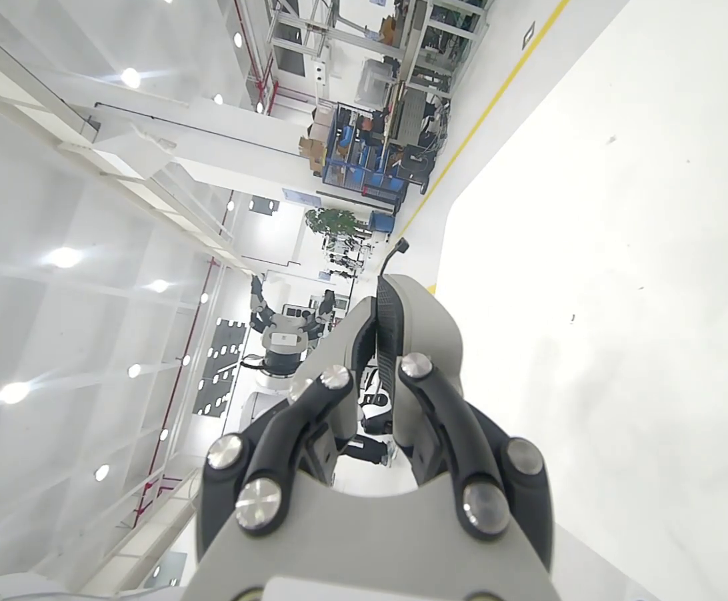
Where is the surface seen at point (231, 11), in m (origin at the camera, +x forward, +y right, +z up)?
(5.808, -2.576, 5.675)

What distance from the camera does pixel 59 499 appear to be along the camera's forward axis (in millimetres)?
4922

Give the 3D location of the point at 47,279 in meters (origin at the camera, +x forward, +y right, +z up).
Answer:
(4.428, -4.519, 0.312)

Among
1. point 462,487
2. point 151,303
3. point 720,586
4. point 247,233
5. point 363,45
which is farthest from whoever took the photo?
point 247,233

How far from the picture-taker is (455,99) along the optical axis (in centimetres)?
331.2

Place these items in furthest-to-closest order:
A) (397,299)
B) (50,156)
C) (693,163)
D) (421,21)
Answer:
1. (50,156)
2. (421,21)
3. (693,163)
4. (397,299)

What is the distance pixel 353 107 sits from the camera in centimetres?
421.0

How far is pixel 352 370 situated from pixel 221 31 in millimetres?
8344

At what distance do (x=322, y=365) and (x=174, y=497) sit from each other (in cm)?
883.1

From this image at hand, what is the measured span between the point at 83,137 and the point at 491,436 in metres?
5.979

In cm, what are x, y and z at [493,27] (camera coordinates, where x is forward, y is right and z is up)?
(259.5, 117.5, 247.8)

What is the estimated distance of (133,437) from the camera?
6147 mm

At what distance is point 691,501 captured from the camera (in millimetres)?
195

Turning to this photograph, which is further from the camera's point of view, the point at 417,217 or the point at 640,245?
the point at 417,217

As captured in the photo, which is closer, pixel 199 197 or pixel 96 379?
pixel 96 379

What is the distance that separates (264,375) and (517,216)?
496 millimetres

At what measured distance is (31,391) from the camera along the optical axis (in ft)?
14.455

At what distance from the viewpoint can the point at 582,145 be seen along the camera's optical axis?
0.363 m

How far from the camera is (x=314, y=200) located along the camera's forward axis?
508.8cm

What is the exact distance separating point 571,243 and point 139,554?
8.328 meters

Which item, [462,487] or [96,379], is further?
[96,379]

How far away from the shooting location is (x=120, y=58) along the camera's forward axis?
453.0cm

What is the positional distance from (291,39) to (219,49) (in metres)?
3.491
